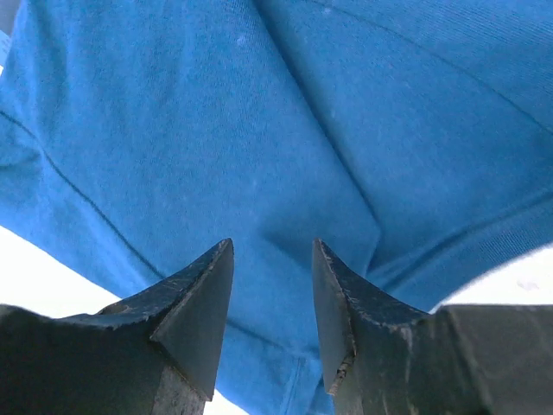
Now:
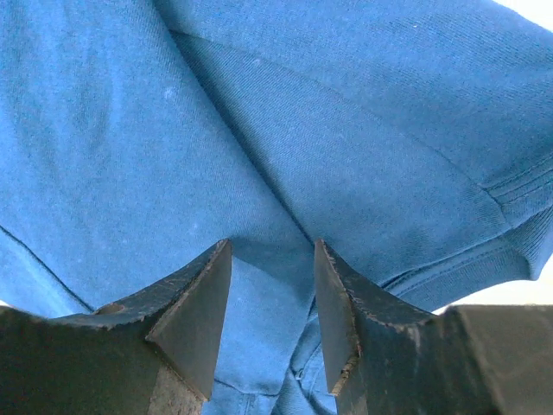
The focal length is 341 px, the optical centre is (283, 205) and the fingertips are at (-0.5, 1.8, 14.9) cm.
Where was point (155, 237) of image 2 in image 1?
[214, 194]
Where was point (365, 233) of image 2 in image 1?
[427, 186]
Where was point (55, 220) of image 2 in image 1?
[121, 175]
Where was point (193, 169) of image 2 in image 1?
[257, 122]
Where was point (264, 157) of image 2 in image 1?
[327, 110]
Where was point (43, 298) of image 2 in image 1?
[104, 257]
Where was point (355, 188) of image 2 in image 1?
[419, 140]
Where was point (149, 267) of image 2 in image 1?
[207, 226]
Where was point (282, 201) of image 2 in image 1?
[341, 155]
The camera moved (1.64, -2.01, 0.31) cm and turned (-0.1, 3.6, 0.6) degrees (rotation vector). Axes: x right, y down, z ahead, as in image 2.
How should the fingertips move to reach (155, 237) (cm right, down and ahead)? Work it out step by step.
Match in image 1: (214, 194)
Lens distortion: small
Corrected for the turn = (214, 194) rotated by (0.1, -3.6, -0.6) degrees = (191, 194)
Disparity in y = 194 - 237 = -43 px
Pixels from centre = 194 - 205 = -11 px
Depth = (focal length * move down - pixels from centre * move ahead) / disparity = (341 * (-2.01) - (-11) * 0.31) / (-43) = (-685.41 - (-3.41)) / (-43) = -682 / (-43) = 15.9 cm
Right of the camera = (x - centre x) * depth / focal length = (155 - 283) * 15.9 / 341 = -6.0 cm
Down from the camera = (y - centre y) * depth / focal length = (237 - 205) * 15.9 / 341 = 1.5 cm
Offset = (right, down, depth) - fingertips = (-6.0, 1.5, 15.9) - (-0.5, 1.8, 14.9) = (-5.5, -0.3, 1.0) cm
Between the fingers? no
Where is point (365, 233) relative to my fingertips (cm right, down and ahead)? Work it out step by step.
Match in image 1: (427, 186)
Lens distortion: small
Corrected for the turn = (427, 186) rotated by (0.1, -3.6, -0.6) degrees = (402, 185)
Disparity in y = 185 - 233 = -48 px
Pixels from centre = 185 - 205 = -20 px
Depth = (focal length * move down - pixels from centre * move ahead) / disparity = (341 * (-2.01) - (-20) * 0.31) / (-48) = (-685.41 - (-6.2)) / (-48) = -679.21 / (-48) = 14.2 cm
Right of the camera = (x - centre x) * depth / focal length = (365 - 283) * 14.2 / 341 = 3.4 cm
Down from the camera = (y - centre y) * depth / focal length = (233 - 205) * 14.2 / 341 = 1.2 cm
Offset = (right, down, depth) - fingertips = (3.4, 1.2, 14.2) - (-0.5, 1.8, 14.9) = (3.9, -0.6, -0.7) cm
Between the fingers? maybe
